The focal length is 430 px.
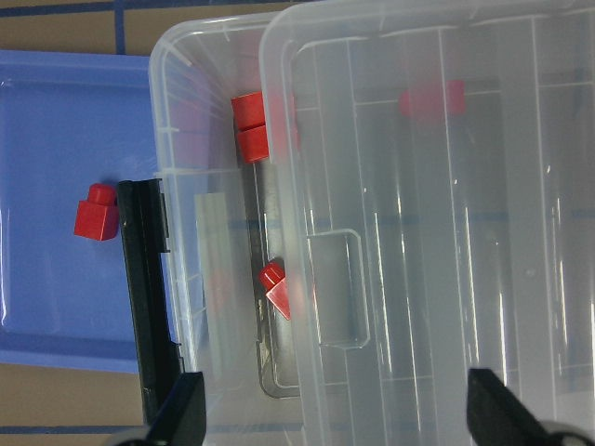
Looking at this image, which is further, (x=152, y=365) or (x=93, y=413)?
(x=93, y=413)

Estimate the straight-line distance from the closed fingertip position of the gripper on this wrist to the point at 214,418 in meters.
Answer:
0.220

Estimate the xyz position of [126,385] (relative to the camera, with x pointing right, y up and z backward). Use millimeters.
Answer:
(-202, -189, -496)

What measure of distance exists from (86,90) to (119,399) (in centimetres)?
35.0

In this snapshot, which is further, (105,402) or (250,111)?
(105,402)

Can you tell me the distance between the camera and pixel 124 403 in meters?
0.499

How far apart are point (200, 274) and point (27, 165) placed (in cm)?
28.7

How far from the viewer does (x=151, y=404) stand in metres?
0.303

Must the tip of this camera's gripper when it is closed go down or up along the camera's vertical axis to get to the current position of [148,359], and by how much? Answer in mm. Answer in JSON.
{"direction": "down", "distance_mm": 37}

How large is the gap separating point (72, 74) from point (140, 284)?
28.4 cm

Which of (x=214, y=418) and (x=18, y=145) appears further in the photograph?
(x=18, y=145)

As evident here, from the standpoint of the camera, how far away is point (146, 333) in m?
0.300

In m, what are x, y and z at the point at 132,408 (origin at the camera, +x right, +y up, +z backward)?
(-0.197, -0.217, -0.499)

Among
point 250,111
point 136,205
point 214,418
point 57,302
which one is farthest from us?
point 57,302

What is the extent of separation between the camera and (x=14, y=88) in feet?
1.515

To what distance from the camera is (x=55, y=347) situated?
48.7 cm

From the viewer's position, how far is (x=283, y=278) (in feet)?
1.461

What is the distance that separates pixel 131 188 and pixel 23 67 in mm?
271

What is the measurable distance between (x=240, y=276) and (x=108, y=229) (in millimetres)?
152

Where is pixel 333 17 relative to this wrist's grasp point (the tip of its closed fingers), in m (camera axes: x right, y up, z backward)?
(0.009, 0.192, -0.118)

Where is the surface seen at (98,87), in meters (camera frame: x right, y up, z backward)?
(-0.218, 0.144, -0.460)

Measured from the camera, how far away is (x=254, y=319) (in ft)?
1.543

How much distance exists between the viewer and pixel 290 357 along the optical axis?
47.8 centimetres

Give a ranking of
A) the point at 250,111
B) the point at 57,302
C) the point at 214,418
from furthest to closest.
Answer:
the point at 57,302, the point at 250,111, the point at 214,418

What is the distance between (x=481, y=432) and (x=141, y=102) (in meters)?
0.442

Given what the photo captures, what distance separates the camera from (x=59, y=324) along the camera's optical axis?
1.608ft
